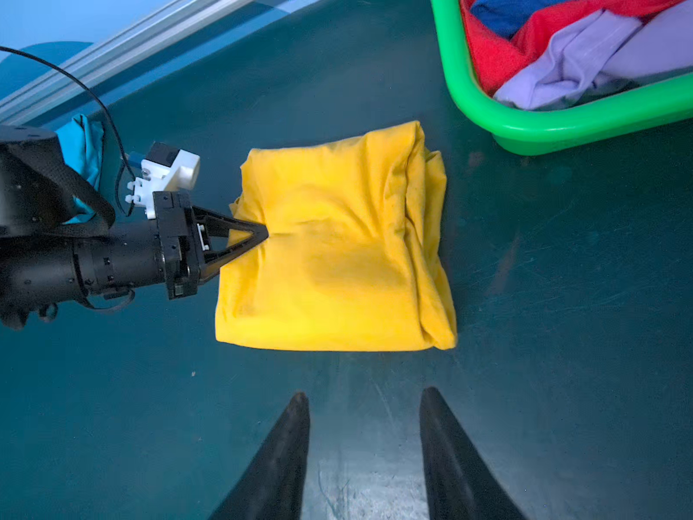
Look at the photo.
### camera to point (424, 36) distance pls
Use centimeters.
about 31.1 cm

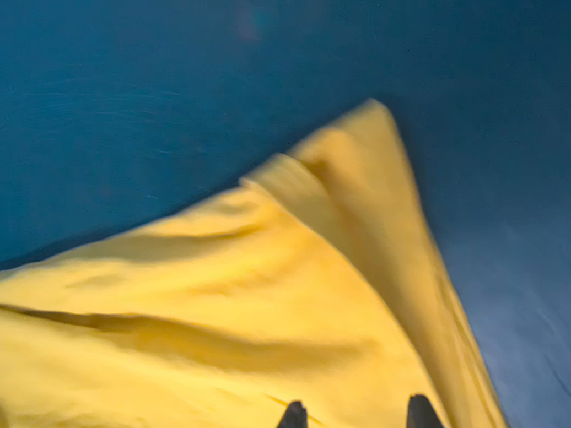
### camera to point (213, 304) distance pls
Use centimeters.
about 22.5 cm

